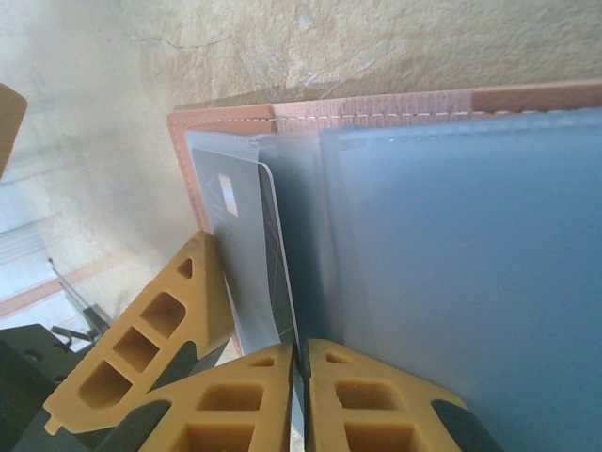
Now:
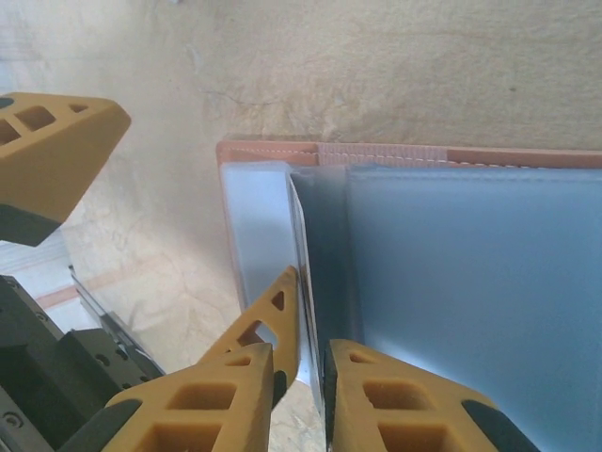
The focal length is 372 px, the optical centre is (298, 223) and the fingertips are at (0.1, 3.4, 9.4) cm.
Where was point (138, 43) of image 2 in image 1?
out of view
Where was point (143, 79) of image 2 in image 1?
[72, 34]
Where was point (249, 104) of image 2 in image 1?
[191, 47]
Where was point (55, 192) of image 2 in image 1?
out of view
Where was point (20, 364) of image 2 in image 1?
out of view
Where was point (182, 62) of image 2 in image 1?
[108, 3]
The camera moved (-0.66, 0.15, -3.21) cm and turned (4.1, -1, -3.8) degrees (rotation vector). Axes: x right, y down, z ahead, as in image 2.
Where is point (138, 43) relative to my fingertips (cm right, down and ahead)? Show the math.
In image 1: out of view, so can't triangulate
Depth: about 19.2 cm
Right of the camera: about -8.4 cm
Down from the camera: about -9.4 cm
From the fingertips = (right, down, depth) - fingertips = (-8.4, -9.4, 19.2) - (0.1, 3.4, 9.4) = (-8.5, -12.8, 9.8) cm
If I closed now, would that point be between the fingertips? no
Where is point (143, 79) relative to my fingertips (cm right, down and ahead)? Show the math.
In image 1: (72, 34)
Lens distortion: small
Corrected for the turn = (72, 34) rotated by (-4.1, 1, 3.8) degrees = (100, 55)
Disparity in x = 100 - 143 = -43 px
Pixels from centre = 100 - 298 = -198 px
Depth = (focal length * move right - pixels from centre * move ahead) / disparity = (372 * (-0.66) - (-198) * (-3.21)) / (-43) = (-245.52 - 635.58) / (-43) = -881.1 / (-43) = 20.5 cm
Right of the camera: about -8.7 cm
Down from the camera: about -8.0 cm
From the fingertips = (right, down, depth) - fingertips = (-8.7, -8.0, 20.5) - (0.1, 3.4, 9.4) = (-8.8, -11.4, 11.1) cm
If I closed now, would that point be between the fingertips? no
